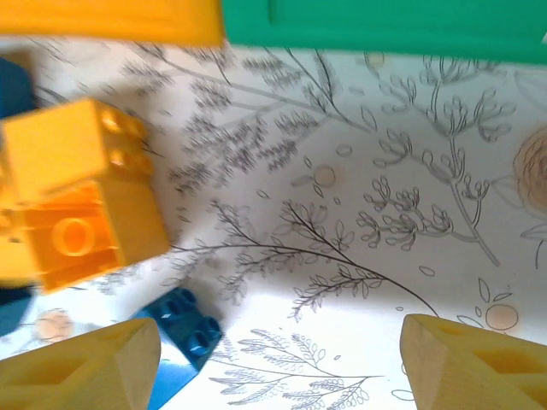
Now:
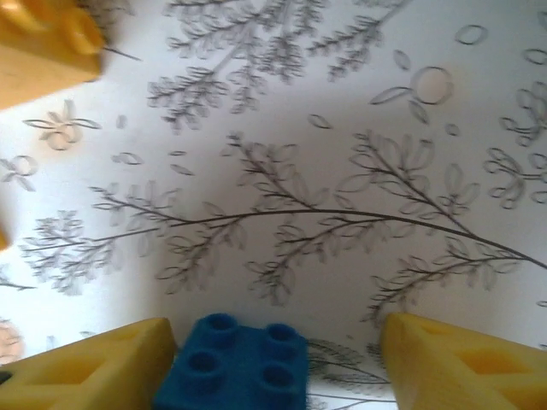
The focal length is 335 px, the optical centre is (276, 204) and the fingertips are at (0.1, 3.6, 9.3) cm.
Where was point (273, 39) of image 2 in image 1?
[238, 150]
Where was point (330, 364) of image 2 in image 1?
[268, 347]
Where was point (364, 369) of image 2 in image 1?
[290, 351]
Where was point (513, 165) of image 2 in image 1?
[372, 222]
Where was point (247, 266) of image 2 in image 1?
[218, 279]
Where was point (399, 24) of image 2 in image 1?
[305, 144]
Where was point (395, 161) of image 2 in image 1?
[305, 217]
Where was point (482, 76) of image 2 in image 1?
[351, 172]
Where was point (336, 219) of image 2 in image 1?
[271, 250]
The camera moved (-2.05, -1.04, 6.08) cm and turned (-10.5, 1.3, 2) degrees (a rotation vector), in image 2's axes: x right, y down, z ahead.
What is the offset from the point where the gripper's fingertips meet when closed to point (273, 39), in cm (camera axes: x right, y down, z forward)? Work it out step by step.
In image 1: (238, 150)
Lens distortion: small
Corrected for the turn = (238, 150) rotated by (10.5, -1.3, -2) degrees = (225, 86)
Disparity in x = 225 - 273 = -48 px
Pixels from centre = 225 - 276 = -51 px
Depth = (focal length × move right - pixels from centre × move ahead) / disparity = (335 × (-2.05) - (-51) × 6.08) / (-48) = (-686.75 - (-310.08)) / (-48) = -376.67 / (-48) = 7.8 cm
Right of the camera = (x - centre x) × depth / focal length = (273 - 276) × 7.8 / 335 = -0.1 cm
Down from the camera = (y - centre y) × depth / focal length = (39 - 204) × 7.8 / 335 = -3.8 cm
From the fingertips = (right, down, depth) - fingertips = (-0.1, -3.8, 7.8) - (0.1, 3.6, 9.3) = (-0.2, -7.4, -1.5) cm
Would closing now pinch that exact spot? no
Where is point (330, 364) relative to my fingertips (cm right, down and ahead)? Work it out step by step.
In image 1: (268, 347)
Lens distortion: small
Corrected for the turn = (268, 347) rotated by (10.5, -1.3, -2) degrees = (265, 279)
Disparity in y = 279 - 364 = -85 px
Pixels from centre = 279 - 204 = 75 px
Depth = (focal length × move down - pixels from centre × move ahead) / disparity = (335 × (-1.04) - 75 × 6.08) / (-85) = (-348.4 - 456) / (-85) = -804.4 / (-85) = 9.5 cm
Right of the camera = (x - centre x) × depth / focal length = (330 - 276) × 9.5 / 335 = 1.5 cm
Down from the camera = (y - centre y) × depth / focal length = (364 - 204) × 9.5 / 335 = 4.5 cm
From the fingertips = (right, down, depth) - fingertips = (1.5, 4.5, 9.5) - (0.1, 3.6, 9.3) = (1.4, 0.9, 0.2) cm
Would closing now pinch that exact spot? yes
